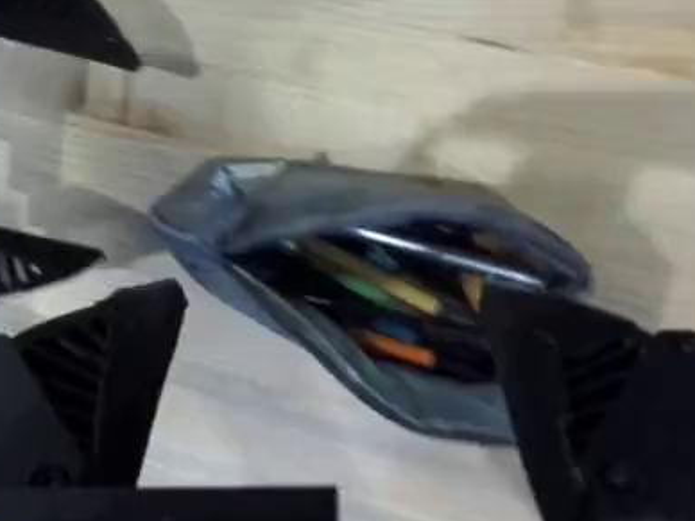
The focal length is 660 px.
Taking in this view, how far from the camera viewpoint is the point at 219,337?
41.6 cm

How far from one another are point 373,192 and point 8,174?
268 millimetres

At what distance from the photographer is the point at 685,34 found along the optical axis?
0.340 m

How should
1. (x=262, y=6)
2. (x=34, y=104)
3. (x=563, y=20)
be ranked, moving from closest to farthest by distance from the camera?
(x=563, y=20), (x=262, y=6), (x=34, y=104)

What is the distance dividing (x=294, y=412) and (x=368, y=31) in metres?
0.235

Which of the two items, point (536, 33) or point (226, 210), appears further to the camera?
point (536, 33)

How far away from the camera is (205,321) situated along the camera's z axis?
1.365ft

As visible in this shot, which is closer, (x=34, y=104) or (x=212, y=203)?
(x=212, y=203)

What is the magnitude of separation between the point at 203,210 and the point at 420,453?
19.8 cm

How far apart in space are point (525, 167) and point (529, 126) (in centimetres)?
2.2

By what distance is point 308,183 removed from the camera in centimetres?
33.2

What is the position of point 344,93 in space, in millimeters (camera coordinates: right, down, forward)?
(-2, -97, 378)

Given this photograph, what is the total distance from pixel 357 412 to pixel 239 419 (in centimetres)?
7.8

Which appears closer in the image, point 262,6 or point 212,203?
point 212,203

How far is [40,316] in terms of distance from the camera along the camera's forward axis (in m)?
0.440

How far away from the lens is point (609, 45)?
347mm

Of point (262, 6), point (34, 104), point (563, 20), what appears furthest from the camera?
point (34, 104)

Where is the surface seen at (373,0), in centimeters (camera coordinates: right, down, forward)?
(1.4, -14.6, 36.7)

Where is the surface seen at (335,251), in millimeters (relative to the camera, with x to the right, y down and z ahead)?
(-7, -5, 359)

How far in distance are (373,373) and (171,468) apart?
0.648ft

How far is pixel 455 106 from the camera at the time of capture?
0.367 metres

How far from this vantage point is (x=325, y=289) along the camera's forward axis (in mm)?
366

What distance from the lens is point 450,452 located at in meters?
0.397
